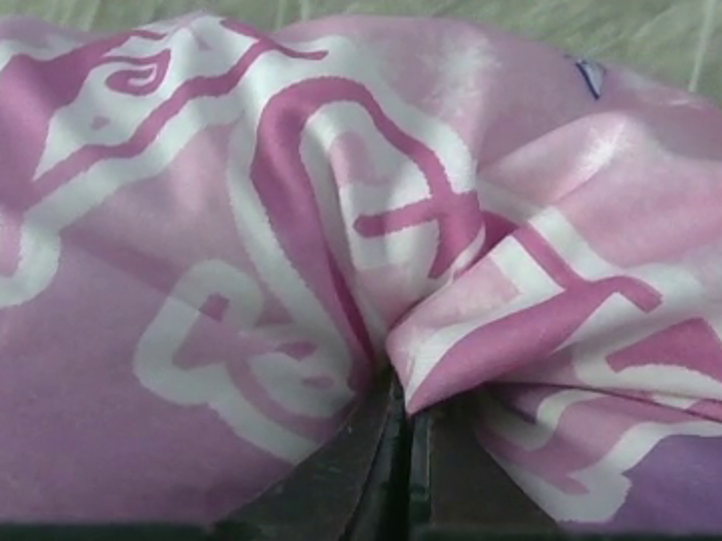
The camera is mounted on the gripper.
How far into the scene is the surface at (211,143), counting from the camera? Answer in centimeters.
Approximately 14.7 centimeters
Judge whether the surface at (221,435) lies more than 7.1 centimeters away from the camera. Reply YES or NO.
YES
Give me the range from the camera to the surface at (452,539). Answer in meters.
Approximately 0.033 meters
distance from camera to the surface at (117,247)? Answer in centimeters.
Approximately 14.4 centimeters
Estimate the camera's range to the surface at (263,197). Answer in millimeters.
Approximately 141 millimeters
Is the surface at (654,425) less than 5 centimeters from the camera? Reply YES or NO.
NO
